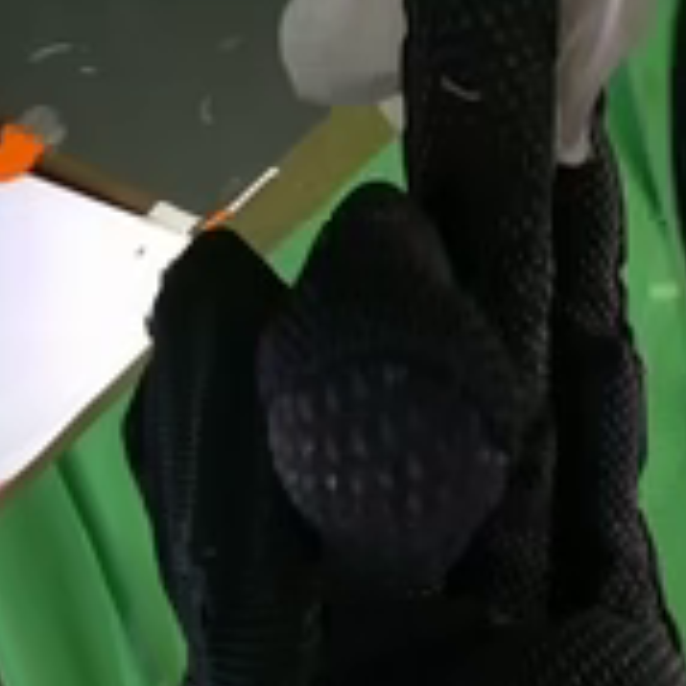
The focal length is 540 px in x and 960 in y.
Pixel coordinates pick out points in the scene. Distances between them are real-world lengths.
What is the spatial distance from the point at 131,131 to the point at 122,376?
0.679 feet

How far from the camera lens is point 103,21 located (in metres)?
0.123

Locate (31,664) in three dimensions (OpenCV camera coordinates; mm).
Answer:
(-671, 392, 1292)

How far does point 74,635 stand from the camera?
130.3 cm

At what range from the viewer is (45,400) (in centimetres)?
28.6

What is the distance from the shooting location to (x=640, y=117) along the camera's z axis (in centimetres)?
112.8

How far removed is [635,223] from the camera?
118.5cm

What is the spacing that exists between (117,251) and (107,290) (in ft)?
0.090

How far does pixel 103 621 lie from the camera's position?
4.295 feet

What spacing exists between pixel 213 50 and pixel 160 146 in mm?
32

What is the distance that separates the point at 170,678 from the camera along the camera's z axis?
1.321 m

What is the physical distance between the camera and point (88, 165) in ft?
0.526

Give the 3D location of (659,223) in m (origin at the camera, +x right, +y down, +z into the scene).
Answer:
(0.741, -0.157, 1.177)

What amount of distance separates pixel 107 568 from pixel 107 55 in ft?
4.281

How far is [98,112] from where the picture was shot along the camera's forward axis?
0.479ft

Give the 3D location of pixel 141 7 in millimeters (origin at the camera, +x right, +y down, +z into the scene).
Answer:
(-45, -43, 127)

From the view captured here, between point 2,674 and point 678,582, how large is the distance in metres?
1.533
